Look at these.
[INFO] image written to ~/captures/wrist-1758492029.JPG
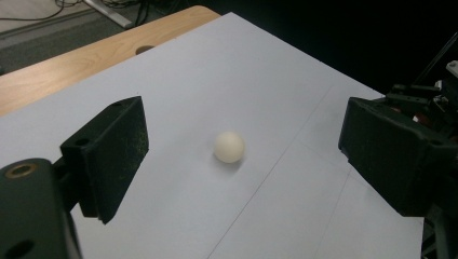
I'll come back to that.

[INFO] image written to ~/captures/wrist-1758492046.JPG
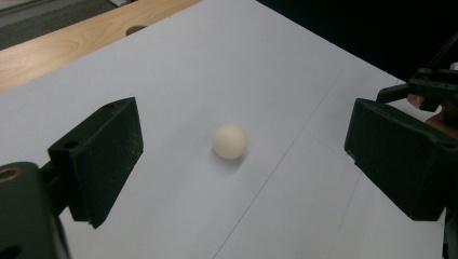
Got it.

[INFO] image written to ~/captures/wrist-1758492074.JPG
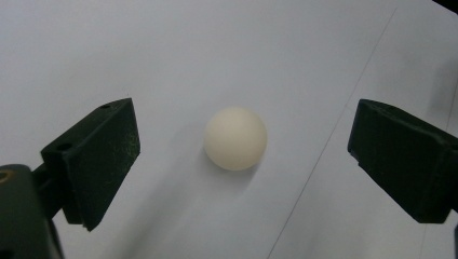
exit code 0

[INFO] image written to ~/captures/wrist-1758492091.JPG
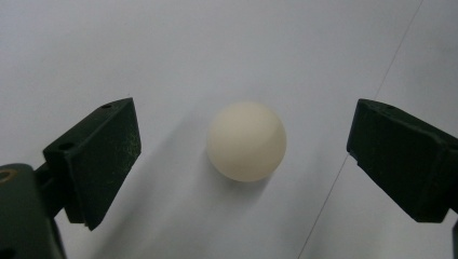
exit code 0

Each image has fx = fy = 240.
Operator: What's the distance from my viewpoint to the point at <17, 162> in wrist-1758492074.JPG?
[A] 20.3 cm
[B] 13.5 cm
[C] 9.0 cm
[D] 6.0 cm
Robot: B
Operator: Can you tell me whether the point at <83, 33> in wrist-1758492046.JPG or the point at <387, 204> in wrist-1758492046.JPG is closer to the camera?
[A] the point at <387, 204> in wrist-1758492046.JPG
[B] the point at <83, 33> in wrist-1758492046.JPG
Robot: A
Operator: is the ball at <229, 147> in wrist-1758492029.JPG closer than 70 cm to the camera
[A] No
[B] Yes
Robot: B
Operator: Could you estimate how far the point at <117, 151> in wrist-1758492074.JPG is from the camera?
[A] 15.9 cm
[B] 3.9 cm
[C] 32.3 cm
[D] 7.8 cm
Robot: D
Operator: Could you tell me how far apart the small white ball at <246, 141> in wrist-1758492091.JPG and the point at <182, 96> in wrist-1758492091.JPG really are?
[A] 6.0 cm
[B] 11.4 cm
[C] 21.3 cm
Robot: A
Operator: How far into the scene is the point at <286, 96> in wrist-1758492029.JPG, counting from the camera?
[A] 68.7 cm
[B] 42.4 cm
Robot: B
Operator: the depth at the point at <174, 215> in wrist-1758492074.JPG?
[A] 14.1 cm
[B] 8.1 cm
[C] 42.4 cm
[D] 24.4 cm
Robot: A
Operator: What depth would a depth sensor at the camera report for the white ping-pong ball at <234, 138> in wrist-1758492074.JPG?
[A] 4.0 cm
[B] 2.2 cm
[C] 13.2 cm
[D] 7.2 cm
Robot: C
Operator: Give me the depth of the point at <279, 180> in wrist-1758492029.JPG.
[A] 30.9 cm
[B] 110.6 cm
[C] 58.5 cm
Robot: A
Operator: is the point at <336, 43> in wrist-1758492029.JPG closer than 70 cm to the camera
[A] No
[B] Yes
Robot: A
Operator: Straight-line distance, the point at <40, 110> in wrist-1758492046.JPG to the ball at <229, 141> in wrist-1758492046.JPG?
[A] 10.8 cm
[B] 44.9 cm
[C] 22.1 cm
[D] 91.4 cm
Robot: C
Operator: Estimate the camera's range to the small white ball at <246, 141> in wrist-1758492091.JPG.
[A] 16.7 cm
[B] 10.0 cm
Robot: B
